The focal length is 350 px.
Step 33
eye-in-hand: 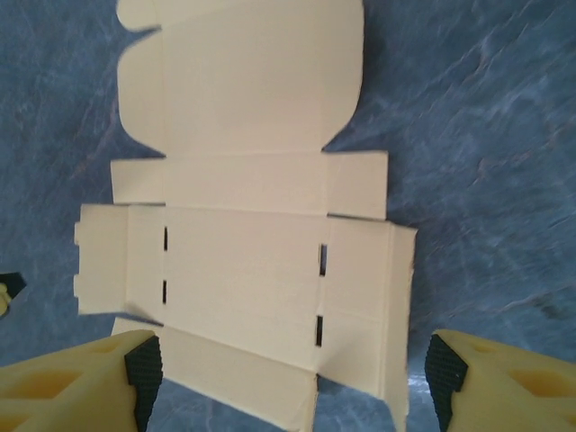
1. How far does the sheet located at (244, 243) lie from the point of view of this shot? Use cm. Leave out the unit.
25.4
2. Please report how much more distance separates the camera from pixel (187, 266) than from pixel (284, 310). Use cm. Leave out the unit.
4.8
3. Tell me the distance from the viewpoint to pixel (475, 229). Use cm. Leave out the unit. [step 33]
17.9
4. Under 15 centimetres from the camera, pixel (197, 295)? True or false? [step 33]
False
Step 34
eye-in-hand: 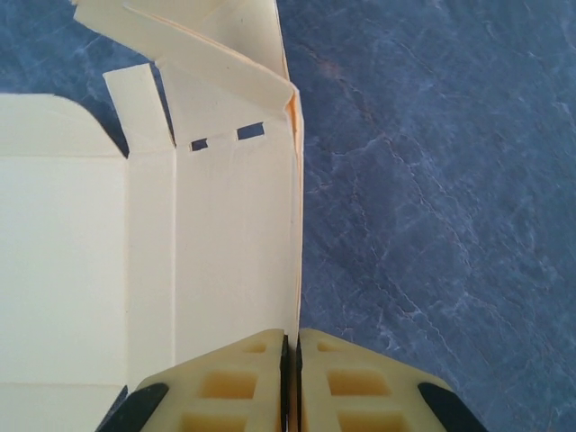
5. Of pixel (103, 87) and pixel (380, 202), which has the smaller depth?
pixel (103, 87)
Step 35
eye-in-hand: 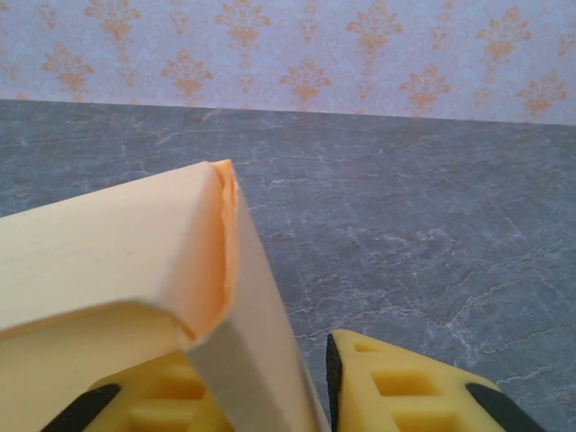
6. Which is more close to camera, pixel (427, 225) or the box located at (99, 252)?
box located at (99, 252)
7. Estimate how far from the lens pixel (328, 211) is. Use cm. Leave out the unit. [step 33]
21.9
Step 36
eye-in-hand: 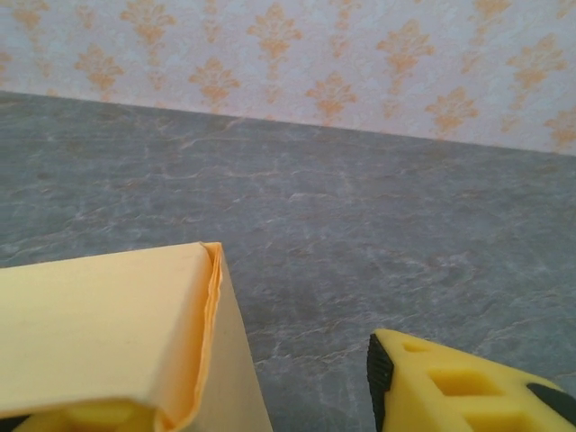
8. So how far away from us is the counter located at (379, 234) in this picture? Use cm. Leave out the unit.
28.6
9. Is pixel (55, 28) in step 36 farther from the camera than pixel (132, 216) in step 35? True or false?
True
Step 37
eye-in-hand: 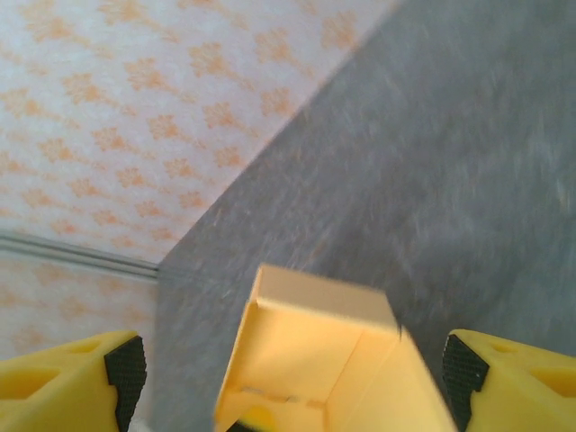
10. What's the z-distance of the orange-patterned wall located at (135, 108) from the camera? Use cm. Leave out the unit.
54.2
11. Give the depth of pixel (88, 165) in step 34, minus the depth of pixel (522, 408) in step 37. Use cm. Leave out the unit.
14.6
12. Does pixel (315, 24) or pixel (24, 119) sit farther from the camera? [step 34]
pixel (315, 24)
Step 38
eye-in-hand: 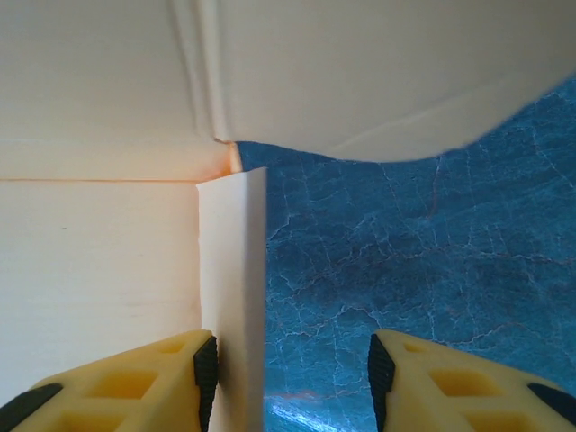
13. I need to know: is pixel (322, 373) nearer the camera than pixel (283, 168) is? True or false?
True
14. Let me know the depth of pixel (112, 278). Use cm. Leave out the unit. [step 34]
21.3
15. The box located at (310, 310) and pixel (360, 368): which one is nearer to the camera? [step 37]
box located at (310, 310)
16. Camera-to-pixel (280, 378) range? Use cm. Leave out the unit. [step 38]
19.3
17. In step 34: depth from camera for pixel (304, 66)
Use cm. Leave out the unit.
25.2
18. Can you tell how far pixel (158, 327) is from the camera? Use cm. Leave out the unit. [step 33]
29.7
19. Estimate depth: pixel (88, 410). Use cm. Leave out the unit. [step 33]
6.2
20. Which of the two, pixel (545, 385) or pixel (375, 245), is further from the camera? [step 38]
pixel (375, 245)
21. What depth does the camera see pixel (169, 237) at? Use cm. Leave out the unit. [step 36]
26.4
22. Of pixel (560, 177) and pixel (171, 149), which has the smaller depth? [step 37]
pixel (560, 177)
